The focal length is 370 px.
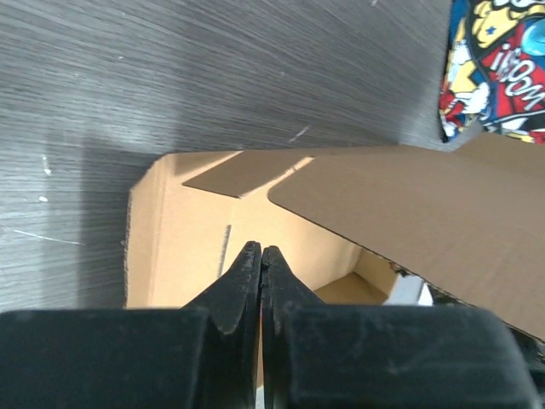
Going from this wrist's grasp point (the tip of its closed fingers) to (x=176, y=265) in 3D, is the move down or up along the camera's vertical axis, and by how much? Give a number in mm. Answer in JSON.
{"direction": "down", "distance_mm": 25}

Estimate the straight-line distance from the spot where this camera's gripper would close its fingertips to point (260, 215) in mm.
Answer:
158

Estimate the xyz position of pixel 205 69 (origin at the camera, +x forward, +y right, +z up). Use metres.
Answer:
(0.214, -0.039, 0.079)

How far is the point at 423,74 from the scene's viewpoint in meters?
0.416

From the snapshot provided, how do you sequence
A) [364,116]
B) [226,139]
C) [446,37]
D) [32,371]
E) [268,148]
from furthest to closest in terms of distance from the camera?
[446,37]
[364,116]
[268,148]
[226,139]
[32,371]

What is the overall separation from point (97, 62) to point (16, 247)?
0.325ft

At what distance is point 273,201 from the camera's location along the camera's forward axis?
175mm

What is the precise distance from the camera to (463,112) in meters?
0.512

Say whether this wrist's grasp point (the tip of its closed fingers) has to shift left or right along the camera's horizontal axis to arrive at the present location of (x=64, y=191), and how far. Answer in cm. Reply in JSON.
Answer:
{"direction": "left", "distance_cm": 10.1}

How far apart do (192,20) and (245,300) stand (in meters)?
0.168

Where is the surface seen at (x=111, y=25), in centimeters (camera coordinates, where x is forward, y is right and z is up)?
(16.9, -7.5, 8.3)

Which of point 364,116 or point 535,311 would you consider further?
point 364,116

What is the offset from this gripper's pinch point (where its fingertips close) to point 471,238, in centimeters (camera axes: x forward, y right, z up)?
(0.7, 8.9, 0.5)

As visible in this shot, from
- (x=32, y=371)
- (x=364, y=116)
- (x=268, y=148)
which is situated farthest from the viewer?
(x=364, y=116)

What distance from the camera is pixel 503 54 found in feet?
1.591

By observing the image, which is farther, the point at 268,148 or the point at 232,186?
the point at 268,148

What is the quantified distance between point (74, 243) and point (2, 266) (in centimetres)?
3.4

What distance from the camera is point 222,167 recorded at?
0.238 m

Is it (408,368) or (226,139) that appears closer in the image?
(408,368)

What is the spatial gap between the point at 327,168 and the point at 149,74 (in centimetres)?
10.8

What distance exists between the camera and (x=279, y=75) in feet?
0.847

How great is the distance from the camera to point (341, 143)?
0.352 m

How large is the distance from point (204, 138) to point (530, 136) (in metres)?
0.623

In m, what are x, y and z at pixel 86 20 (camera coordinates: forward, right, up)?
(0.161, -0.083, 0.081)

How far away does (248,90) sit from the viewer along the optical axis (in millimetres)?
244

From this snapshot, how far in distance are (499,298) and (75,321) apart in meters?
0.136

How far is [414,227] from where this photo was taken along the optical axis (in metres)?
0.161
